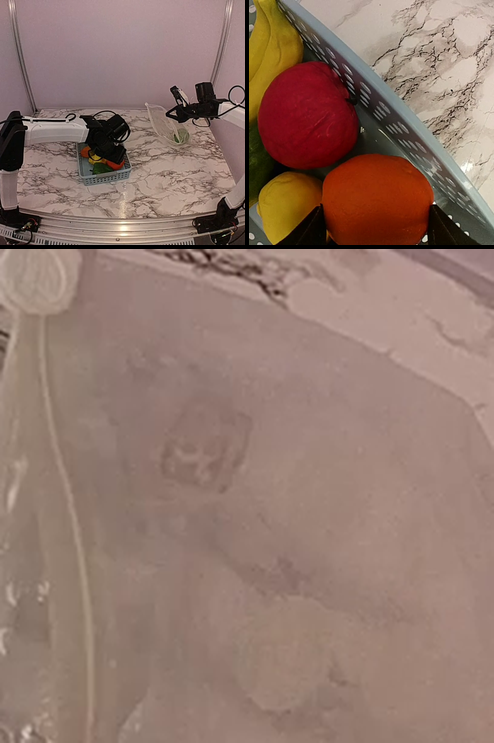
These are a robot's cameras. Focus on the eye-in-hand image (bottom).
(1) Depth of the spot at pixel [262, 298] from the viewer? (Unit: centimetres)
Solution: It's roughly 42.7 cm from the lens.
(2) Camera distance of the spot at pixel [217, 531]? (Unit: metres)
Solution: Roughly 0.335 m.
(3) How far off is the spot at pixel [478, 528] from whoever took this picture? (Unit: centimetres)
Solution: Somewhere near 35.0 cm.
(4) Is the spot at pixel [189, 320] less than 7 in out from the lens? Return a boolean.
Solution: False
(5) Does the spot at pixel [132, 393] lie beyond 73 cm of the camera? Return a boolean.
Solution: False
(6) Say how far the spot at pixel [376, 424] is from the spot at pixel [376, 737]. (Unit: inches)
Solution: About 5.5 in.
